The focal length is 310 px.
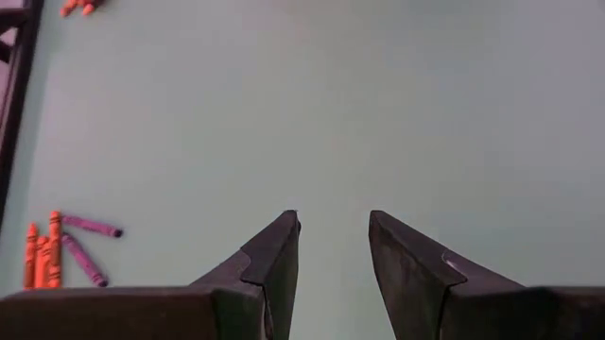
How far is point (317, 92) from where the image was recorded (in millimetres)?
282

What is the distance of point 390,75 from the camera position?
0.870ft

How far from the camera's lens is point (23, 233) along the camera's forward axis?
13.24 inches

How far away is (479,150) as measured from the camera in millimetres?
224

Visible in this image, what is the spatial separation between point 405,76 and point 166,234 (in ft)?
0.839

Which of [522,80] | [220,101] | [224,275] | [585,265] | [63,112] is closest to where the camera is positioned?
[224,275]

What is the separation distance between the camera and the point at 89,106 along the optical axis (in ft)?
1.223

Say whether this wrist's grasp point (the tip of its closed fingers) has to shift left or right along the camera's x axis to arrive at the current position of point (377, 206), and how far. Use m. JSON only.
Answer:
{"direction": "right", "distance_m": 0.045}

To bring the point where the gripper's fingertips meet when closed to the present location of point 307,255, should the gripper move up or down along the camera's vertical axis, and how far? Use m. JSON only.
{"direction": "down", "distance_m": 0.045}

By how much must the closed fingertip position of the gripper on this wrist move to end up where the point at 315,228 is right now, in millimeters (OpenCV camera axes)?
(-2, 24, 133)

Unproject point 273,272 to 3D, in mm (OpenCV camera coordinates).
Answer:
(-7, 21, 66)

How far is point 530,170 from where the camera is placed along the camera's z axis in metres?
0.210

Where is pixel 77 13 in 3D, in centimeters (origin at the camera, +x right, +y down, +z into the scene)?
(-33.3, -23.3, 44.2)

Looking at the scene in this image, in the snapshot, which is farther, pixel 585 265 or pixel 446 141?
pixel 446 141

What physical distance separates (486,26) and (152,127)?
0.334 m

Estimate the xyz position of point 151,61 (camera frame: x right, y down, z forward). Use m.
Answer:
(-0.184, -0.134, 0.365)

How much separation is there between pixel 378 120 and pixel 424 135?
1.54 inches

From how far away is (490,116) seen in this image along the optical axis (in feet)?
0.753

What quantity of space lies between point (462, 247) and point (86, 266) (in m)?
0.332

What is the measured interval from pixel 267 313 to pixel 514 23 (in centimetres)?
29.7

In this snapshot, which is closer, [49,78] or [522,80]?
[522,80]

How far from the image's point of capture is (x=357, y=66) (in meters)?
0.278

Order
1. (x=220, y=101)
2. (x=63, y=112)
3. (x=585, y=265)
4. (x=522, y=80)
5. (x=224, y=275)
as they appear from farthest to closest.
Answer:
(x=63, y=112) → (x=220, y=101) → (x=522, y=80) → (x=585, y=265) → (x=224, y=275)

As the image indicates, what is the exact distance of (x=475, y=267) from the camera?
0.066 m

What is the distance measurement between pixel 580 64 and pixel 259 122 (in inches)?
10.09

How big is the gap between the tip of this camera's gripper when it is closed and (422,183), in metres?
0.143

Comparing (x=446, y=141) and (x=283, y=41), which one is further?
(x=283, y=41)
